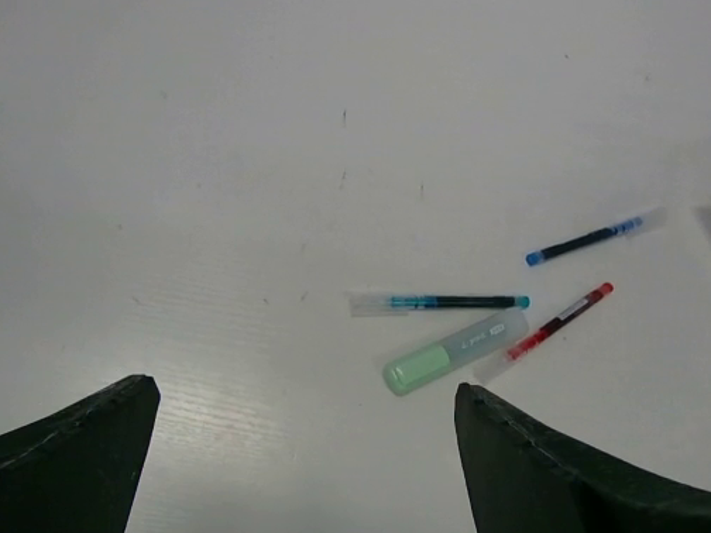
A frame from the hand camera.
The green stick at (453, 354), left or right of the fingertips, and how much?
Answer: 3.8 in right
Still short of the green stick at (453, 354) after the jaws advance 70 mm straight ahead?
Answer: Yep
